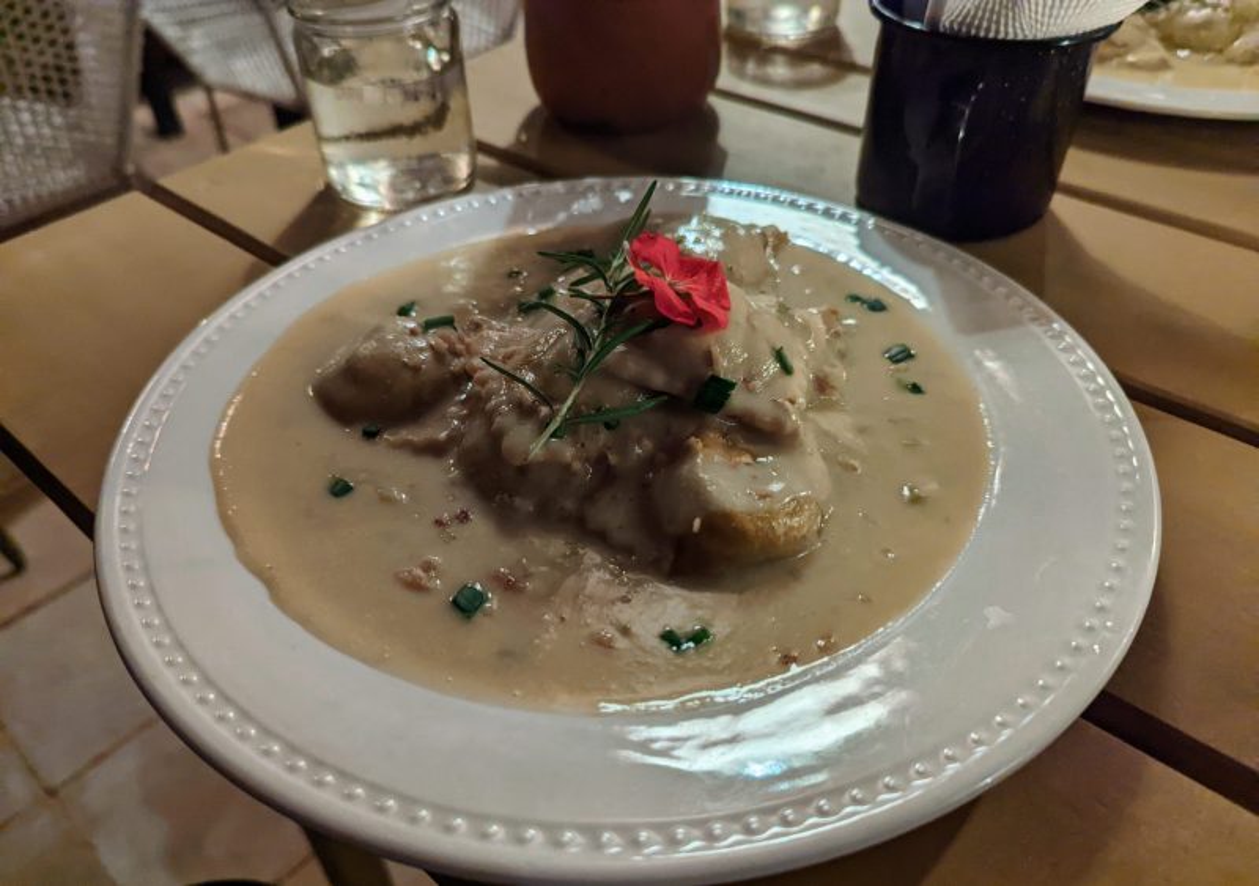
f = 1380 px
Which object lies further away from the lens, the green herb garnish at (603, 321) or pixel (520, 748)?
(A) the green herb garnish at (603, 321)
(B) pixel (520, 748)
(A) the green herb garnish at (603, 321)

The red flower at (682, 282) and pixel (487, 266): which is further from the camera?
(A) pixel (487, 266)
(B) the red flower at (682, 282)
(A) pixel (487, 266)

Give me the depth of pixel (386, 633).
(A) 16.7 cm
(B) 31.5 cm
(B) 31.5 cm

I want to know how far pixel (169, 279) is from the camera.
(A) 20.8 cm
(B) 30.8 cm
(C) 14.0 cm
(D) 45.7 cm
(D) 45.7 cm

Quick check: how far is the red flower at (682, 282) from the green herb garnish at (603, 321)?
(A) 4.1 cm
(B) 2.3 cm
(B) 2.3 cm

